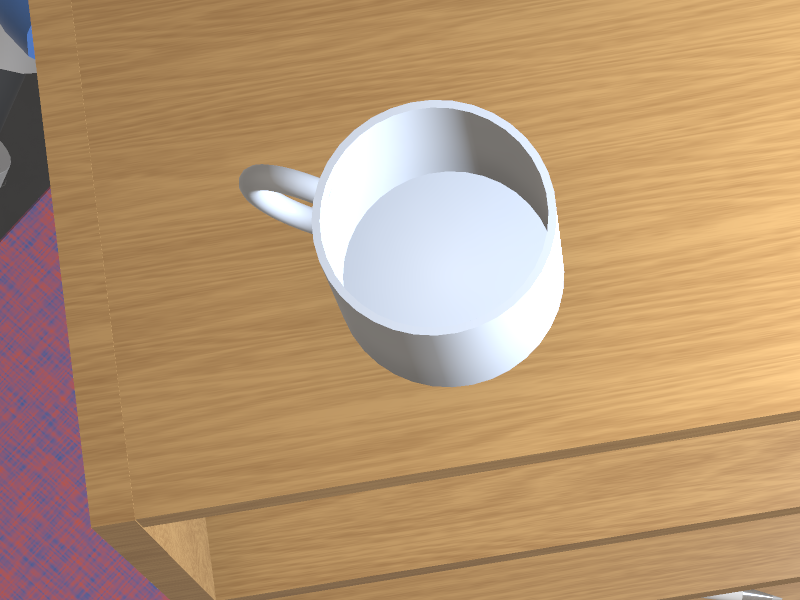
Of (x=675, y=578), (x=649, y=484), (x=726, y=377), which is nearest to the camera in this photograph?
(x=726, y=377)

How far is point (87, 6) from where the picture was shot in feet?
3.76

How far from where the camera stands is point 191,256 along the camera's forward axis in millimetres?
1115

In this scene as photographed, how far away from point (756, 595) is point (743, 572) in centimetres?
19.9

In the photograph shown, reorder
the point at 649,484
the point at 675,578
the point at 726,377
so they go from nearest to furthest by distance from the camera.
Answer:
the point at 726,377, the point at 649,484, the point at 675,578

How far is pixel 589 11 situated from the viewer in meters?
1.13

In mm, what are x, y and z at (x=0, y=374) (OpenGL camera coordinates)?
(-253, -47, -1775)

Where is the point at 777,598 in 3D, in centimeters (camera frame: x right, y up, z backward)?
(22.5, -17.8, -167.0)

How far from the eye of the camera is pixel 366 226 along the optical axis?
1.11 m

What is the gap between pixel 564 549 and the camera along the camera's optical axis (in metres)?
1.29

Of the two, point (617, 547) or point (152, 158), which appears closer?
point (152, 158)

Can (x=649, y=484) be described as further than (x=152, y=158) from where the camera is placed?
Yes

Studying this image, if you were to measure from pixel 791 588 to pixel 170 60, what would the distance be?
68.7cm

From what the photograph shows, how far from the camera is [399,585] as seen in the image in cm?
149.1

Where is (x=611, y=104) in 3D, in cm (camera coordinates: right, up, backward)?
(8.4, 7.8, -111.6)

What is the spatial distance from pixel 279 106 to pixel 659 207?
15.8cm

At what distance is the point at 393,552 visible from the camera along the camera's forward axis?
1286mm

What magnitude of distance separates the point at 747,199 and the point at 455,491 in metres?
0.26

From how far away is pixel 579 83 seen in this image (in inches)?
44.07

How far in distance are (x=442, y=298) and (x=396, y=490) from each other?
0.709 feet

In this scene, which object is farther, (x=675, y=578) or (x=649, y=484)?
(x=675, y=578)

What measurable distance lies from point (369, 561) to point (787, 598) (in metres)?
0.46

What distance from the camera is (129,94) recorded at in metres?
1.14
